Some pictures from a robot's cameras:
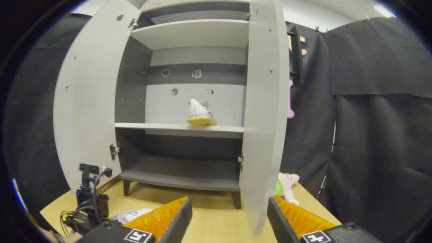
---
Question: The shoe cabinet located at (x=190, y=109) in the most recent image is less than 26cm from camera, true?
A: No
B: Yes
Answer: A

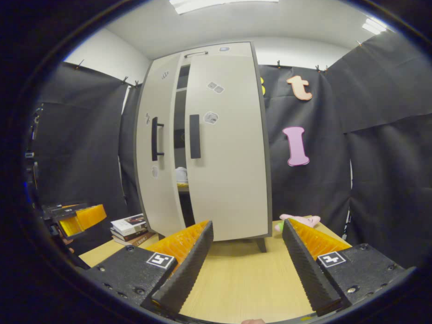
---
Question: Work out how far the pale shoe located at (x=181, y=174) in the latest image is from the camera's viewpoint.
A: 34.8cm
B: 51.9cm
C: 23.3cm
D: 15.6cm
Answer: B

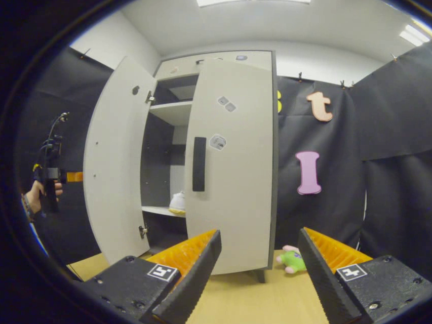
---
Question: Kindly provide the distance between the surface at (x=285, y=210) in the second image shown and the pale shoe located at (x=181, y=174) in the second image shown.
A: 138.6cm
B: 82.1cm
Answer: B

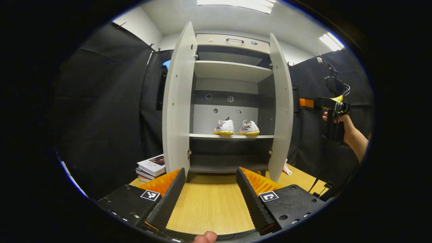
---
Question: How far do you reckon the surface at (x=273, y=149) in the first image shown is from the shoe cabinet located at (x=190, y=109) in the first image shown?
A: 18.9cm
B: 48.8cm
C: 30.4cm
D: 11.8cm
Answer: C

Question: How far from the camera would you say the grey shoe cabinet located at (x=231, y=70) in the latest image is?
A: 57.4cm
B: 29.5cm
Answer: A

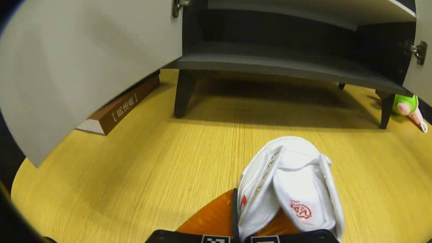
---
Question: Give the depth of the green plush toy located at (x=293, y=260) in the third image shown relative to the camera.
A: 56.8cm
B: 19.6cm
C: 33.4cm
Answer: A

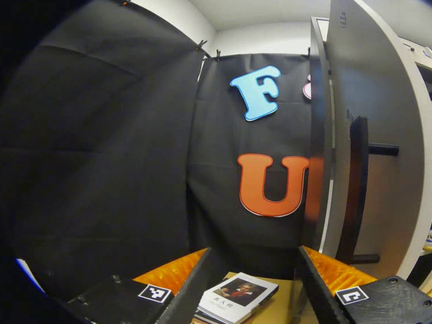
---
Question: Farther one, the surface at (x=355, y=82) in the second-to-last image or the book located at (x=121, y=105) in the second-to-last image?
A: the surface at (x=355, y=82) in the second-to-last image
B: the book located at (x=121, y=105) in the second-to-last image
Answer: B

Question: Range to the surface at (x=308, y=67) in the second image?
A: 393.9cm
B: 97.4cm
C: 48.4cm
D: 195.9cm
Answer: B

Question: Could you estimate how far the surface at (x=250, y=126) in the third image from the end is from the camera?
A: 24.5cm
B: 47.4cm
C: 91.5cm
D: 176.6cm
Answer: B

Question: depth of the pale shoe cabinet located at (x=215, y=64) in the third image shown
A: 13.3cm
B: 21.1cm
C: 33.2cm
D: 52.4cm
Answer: D

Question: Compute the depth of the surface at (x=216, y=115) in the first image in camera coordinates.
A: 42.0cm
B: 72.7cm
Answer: B

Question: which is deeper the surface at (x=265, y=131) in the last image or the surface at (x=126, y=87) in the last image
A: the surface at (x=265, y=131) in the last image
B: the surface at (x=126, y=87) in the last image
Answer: A

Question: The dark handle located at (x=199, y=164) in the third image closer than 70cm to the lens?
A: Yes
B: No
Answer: A

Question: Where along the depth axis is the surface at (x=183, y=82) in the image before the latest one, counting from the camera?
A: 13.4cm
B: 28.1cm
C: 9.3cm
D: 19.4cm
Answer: B

